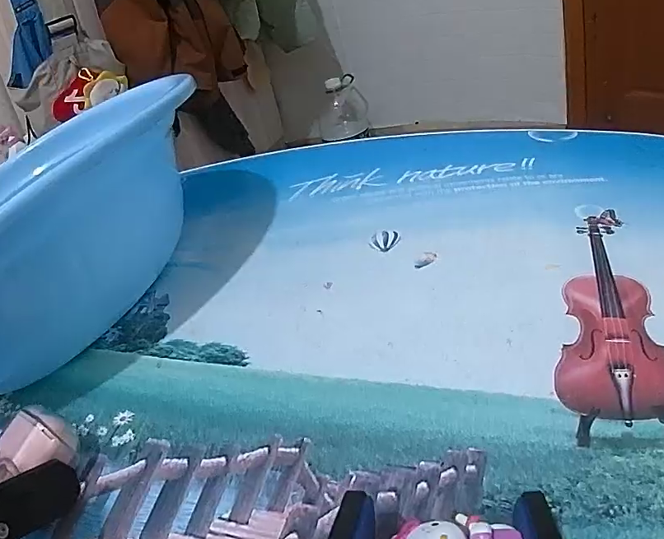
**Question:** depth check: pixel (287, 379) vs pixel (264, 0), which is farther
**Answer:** pixel (264, 0)

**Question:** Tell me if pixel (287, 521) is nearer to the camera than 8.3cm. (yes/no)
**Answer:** no

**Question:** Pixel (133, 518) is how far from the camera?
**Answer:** 15.1cm

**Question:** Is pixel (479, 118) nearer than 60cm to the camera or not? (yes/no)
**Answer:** no

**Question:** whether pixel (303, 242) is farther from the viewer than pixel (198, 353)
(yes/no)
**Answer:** yes

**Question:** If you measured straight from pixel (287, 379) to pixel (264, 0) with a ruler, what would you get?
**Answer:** 130.7cm

